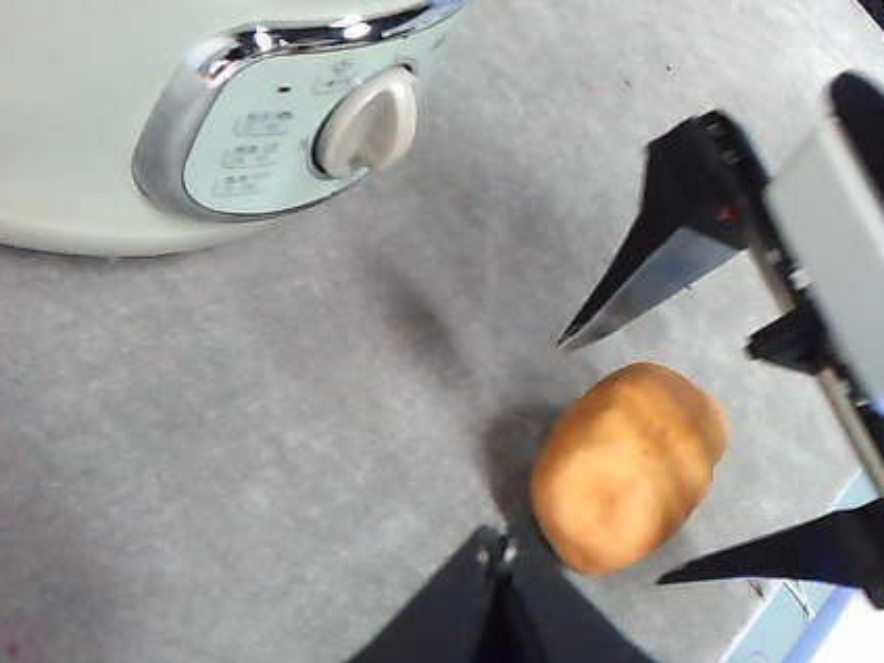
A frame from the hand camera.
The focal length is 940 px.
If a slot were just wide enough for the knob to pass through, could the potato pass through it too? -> No.
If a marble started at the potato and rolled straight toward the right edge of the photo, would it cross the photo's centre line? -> No.
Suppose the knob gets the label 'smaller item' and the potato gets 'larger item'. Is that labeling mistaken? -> No.
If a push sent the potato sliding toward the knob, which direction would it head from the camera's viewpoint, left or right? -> Left.
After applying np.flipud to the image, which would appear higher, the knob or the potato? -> The potato.
